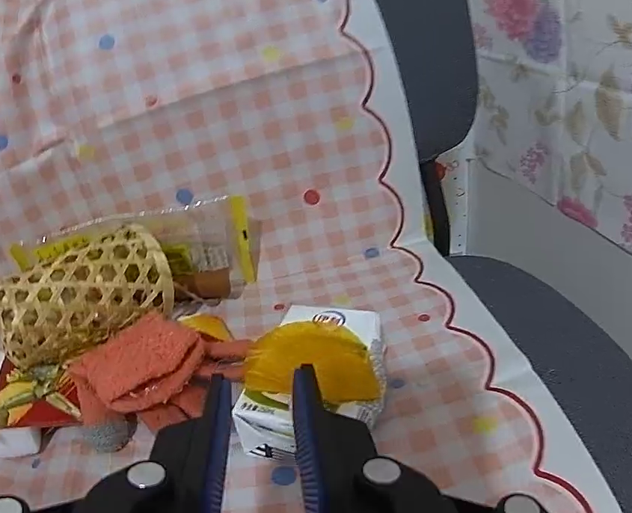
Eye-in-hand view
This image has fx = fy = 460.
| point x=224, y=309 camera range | 41 centimetres |
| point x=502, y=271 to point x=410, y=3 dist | 25 centimetres |
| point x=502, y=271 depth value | 39 centimetres |
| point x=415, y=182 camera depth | 43 centimetres |
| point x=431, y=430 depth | 26 centimetres |
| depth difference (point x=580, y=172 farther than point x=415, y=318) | 17 centimetres |
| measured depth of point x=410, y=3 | 37 centimetres |
